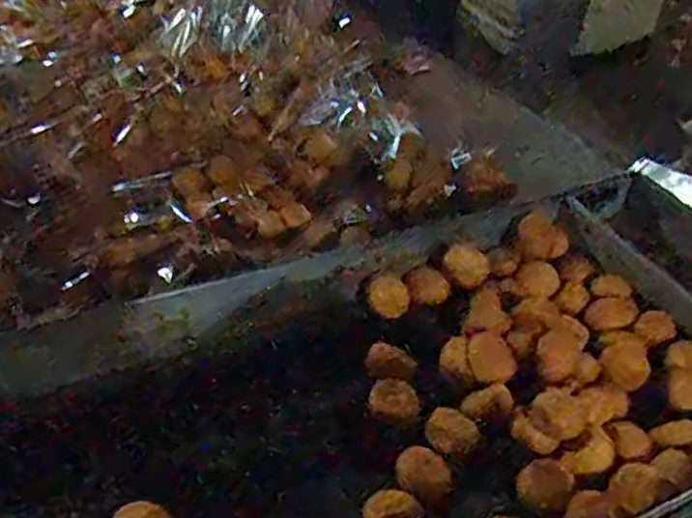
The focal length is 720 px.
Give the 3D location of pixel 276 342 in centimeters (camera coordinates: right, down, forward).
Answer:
(-6.6, 7.9, 68.0)

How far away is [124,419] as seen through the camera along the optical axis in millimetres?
609

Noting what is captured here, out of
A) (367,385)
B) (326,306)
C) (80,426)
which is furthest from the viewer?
(326,306)

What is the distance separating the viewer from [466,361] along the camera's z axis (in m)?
0.69

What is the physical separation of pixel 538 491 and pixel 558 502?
0.66 inches

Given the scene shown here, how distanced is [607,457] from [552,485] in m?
0.06

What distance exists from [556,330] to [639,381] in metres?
0.11

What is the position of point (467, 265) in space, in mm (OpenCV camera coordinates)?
(129, 7, 764)

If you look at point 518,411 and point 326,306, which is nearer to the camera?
point 518,411

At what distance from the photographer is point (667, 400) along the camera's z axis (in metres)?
0.70

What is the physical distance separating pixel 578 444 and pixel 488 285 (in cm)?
20.6

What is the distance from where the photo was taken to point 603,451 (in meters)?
0.61

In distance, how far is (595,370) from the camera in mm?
683

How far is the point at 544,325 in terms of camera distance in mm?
708

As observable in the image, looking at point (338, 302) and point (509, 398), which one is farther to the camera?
point (338, 302)

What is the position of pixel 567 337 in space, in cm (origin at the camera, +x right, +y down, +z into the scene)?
(21.6, 7.7, 69.6)

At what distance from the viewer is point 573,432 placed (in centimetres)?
62.1

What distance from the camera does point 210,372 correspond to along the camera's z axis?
0.65m

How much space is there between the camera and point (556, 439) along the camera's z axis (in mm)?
626

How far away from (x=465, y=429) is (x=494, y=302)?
0.17 metres

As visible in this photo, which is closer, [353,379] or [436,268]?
[353,379]

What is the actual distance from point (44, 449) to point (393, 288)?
35.8 centimetres

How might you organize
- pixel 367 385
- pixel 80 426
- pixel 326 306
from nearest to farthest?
pixel 80 426
pixel 367 385
pixel 326 306
